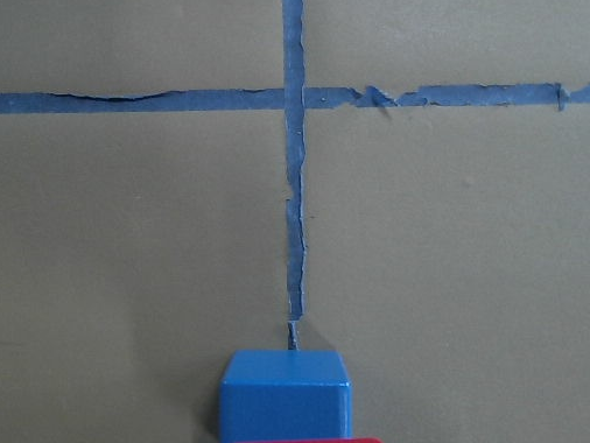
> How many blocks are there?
There is one block.
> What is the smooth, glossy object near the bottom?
A blue block
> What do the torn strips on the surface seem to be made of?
They seem to be made of adhesive tape.
> How far away does point (494, 304) sit from the point where this was shot? Use a full sentence.
The estimated depth of point (494, 304) from the camera is 260 mm.
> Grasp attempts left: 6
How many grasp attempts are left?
6 grasp attempts
> Point (150, 106) vs the blue block at (285, 391), which is nearer the lens? Use a full sentence.
Comparing how far point (150, 106) and the blue block at (285, 391) are from the camera, the nearer is the blue block at (285, 391).
